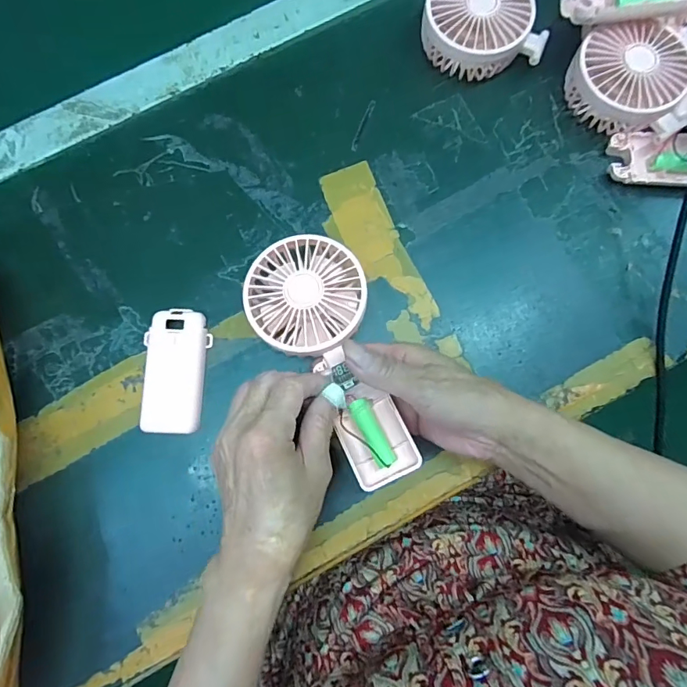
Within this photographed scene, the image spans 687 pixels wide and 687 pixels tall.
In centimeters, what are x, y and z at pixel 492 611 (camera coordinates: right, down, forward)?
(8.4, 15.1, 26.6)

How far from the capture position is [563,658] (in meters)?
0.225

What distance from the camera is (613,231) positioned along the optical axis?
380 mm

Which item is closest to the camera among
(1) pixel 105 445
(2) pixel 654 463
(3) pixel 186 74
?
(2) pixel 654 463

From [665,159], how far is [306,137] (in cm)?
29.4

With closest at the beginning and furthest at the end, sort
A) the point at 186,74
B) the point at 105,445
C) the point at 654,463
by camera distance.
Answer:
1. the point at 654,463
2. the point at 105,445
3. the point at 186,74

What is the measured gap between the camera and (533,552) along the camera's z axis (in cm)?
34.8

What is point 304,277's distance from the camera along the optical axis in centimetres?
32.2

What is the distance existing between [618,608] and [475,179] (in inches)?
12.19

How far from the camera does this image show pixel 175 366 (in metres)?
0.343

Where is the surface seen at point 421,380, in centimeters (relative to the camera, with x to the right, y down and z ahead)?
(4.8, 2.2, 28.6)

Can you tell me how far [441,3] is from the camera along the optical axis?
363mm

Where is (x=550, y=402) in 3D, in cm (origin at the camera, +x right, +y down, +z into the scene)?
(15.8, 4.5, 35.4)

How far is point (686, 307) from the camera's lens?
1.198 ft

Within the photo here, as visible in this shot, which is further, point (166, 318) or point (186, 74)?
point (186, 74)

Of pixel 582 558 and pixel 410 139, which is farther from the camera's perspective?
pixel 410 139

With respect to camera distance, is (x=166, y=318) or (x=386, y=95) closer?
(x=166, y=318)

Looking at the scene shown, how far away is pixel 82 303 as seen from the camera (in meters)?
0.364

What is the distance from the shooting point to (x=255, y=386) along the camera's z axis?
29.1cm

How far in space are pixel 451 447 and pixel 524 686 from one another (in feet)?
0.424

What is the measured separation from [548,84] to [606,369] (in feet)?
0.827

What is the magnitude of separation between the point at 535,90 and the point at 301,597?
494 mm

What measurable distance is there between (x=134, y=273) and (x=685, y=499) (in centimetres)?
42.2
